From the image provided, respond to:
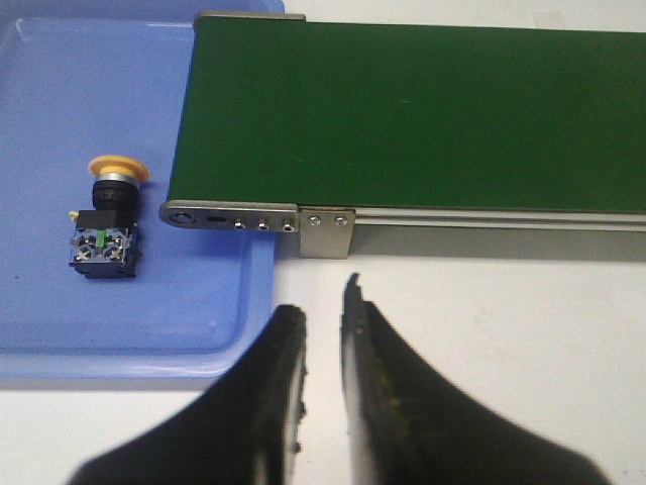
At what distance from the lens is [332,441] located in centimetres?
29.8

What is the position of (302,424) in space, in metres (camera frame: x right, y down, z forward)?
(-0.013, 0.124, 0.301)

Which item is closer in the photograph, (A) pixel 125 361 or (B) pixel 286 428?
(B) pixel 286 428

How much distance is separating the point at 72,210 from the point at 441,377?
1.129ft

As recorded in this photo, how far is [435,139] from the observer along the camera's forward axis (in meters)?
0.313

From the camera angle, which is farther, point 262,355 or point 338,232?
point 338,232

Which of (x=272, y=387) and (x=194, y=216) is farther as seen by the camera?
(x=194, y=216)

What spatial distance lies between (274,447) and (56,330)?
29.6 cm

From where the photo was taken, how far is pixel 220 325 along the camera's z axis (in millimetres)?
323

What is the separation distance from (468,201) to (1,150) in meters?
0.345

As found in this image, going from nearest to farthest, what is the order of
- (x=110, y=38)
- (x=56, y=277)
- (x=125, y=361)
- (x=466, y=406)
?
1. (x=466, y=406)
2. (x=125, y=361)
3. (x=56, y=277)
4. (x=110, y=38)

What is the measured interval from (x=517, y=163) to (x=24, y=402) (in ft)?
1.085

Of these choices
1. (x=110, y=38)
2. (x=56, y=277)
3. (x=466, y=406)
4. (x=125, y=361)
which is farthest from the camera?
(x=110, y=38)

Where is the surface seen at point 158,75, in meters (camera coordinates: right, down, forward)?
(-0.137, -0.121, 0.415)

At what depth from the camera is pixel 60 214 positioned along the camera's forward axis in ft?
1.172

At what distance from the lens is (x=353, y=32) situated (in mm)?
353

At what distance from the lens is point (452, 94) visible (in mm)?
330

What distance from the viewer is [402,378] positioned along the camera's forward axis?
0.260 feet

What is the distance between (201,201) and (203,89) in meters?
0.086

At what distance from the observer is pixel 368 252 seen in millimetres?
355

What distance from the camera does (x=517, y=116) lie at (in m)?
0.323

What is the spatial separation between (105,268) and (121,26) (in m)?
0.236

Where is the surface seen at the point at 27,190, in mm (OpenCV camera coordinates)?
(-217, -22, 365)
